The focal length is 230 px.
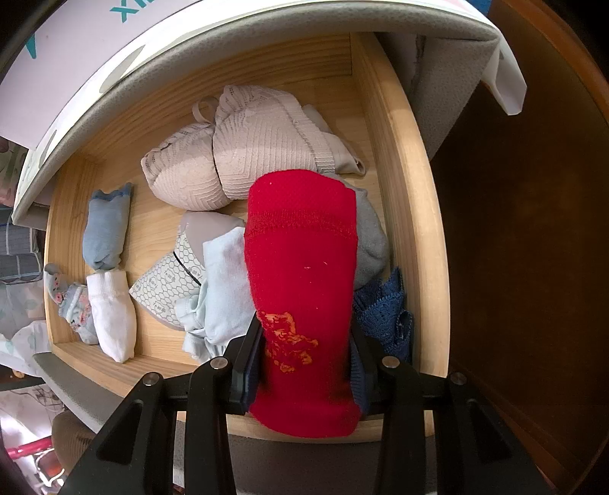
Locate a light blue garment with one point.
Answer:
[225, 281]

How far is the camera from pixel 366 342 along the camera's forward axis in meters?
0.09

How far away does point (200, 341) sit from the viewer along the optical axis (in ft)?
0.55

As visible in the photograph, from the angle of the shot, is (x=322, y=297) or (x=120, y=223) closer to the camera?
(x=322, y=297)

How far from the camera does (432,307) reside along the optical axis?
92 millimetres

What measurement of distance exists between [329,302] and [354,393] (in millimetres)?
37

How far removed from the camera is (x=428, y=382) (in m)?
0.07

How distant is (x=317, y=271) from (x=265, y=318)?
2.8 cm

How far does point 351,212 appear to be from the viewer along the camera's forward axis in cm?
9.9

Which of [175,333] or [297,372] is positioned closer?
[297,372]

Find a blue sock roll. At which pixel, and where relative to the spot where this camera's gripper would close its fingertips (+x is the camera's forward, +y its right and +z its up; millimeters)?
(106, 228), offset (74, -232, 73)

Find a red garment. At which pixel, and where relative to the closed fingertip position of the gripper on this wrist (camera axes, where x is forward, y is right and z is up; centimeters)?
[300, 248], offset (-4.1, -0.1, 4.1)

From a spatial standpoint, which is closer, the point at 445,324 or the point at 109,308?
the point at 445,324

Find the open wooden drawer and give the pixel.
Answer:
(403,213)

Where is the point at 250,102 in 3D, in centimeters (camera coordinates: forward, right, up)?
(15.7, -4.2, 12.9)

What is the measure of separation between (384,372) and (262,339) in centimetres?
5.1

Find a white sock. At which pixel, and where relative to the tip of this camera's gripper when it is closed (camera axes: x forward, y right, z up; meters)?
(112, 308), offset (0.063, -0.211, -0.019)

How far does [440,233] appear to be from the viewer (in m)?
0.09

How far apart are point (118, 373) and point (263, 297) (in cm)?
20.8

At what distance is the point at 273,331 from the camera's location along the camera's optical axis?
0.282 feet

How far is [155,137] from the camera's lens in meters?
0.22

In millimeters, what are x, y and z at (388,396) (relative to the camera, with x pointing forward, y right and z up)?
(64, 29, -46)
